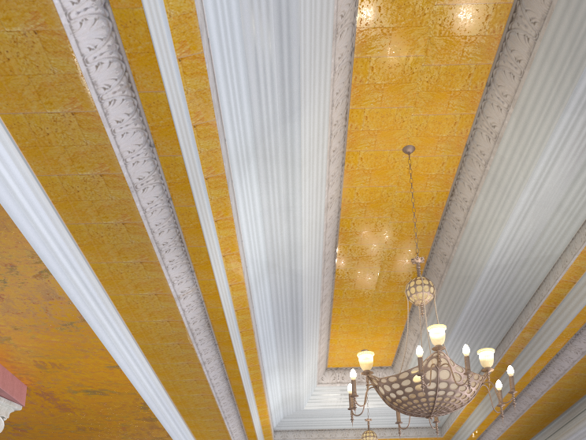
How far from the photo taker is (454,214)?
232 inches

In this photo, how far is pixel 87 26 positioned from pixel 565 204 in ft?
11.4

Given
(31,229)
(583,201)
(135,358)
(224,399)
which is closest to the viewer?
(31,229)

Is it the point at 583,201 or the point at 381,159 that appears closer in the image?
the point at 583,201

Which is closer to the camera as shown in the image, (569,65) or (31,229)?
(31,229)

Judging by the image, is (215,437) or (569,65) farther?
(215,437)

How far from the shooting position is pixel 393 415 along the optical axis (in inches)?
368

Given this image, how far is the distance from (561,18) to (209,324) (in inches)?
123

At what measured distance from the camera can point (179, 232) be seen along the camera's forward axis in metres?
4.25

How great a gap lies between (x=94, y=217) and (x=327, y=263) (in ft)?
9.59

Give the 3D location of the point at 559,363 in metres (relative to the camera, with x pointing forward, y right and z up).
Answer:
(6.14, 2.48, -1.29)

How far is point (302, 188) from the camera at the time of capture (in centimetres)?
489

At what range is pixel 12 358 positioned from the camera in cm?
422

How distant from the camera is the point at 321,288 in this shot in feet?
22.0

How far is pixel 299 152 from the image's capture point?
4.56 m

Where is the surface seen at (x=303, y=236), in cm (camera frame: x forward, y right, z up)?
(543, 8, -14)

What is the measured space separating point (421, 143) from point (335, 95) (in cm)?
96

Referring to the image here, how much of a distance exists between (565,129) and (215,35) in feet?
7.32

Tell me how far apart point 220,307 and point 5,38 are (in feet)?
8.71

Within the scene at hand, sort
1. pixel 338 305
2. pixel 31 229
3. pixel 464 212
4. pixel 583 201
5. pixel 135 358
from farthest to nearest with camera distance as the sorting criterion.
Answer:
1. pixel 338 305
2. pixel 464 212
3. pixel 583 201
4. pixel 135 358
5. pixel 31 229

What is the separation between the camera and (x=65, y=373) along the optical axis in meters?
4.46

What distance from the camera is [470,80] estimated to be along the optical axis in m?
4.78

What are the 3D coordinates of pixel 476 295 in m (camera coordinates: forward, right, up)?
(6.28, 1.70, -0.68)
